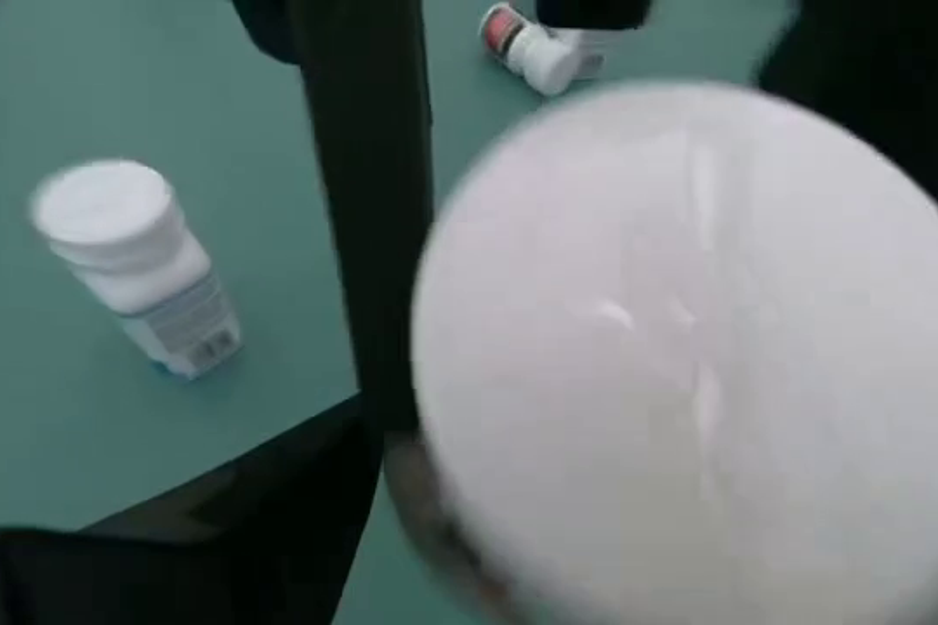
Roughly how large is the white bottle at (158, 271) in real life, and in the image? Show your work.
Actual span ≈ 8.9 cm
Endpoints: (69, 169), (230, 354)
Span in the image = √((230 - 69)² + (354 - 169)²) = 245 px
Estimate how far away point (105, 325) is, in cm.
24.7
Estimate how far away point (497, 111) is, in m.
0.373
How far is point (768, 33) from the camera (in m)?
0.488
